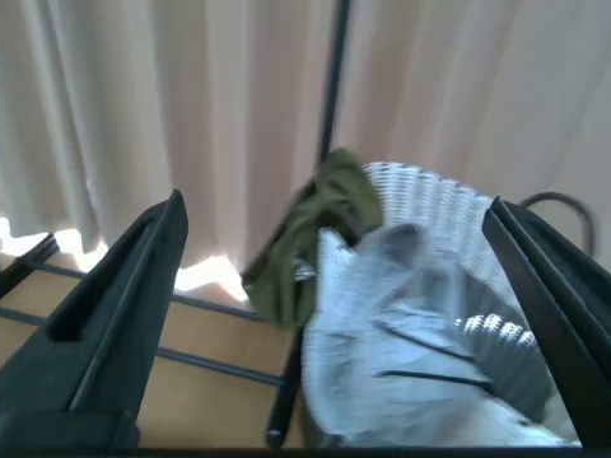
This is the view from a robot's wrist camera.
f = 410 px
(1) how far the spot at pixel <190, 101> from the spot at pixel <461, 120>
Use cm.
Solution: roughly 54.0 cm
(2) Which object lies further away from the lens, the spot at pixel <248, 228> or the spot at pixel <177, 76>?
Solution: the spot at pixel <248, 228>
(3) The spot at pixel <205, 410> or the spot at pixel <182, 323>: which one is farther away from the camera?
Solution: the spot at pixel <182, 323>
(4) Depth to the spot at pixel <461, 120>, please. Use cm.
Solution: roughly 83.2 cm
